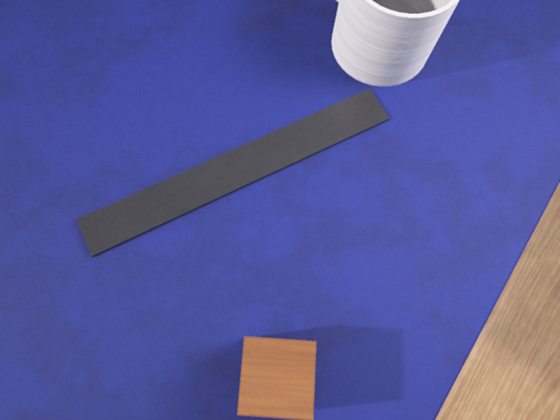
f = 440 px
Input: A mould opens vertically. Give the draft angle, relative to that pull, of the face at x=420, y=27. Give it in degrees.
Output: 0 deg.
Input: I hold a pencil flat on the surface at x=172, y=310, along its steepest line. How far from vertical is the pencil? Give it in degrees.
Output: 90 deg.
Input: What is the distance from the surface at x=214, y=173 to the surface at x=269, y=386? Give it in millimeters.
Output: 164 mm.
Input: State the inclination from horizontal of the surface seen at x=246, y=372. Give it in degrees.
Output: 0 deg.
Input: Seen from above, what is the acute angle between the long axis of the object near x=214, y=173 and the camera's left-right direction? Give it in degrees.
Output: 27 deg.
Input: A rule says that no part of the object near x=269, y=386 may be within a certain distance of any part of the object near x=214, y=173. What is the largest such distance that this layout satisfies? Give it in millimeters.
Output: 104 mm.
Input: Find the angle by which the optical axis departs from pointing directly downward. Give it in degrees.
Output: 18 deg.
